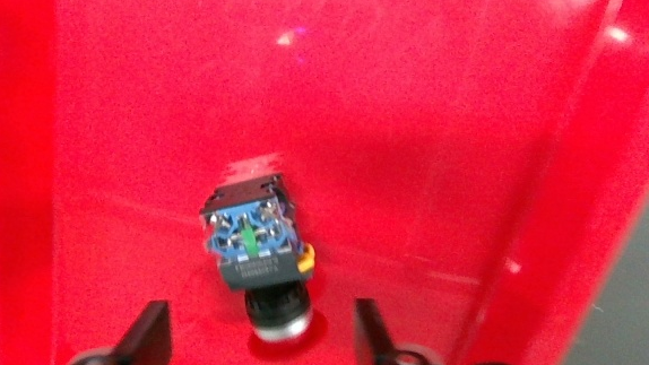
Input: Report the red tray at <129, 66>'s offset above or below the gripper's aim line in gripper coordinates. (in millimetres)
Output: 105 millimetres up
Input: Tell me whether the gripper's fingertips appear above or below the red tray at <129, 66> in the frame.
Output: below
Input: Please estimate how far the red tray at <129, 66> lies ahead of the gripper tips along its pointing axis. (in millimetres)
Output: 31 millimetres
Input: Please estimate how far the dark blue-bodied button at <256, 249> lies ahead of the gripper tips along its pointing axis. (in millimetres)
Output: 15 millimetres
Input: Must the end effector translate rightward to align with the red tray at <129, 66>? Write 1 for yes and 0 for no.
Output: 0
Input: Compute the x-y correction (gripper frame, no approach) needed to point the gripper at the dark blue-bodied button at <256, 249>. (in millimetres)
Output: 4 millimetres to the left, 30 millimetres up
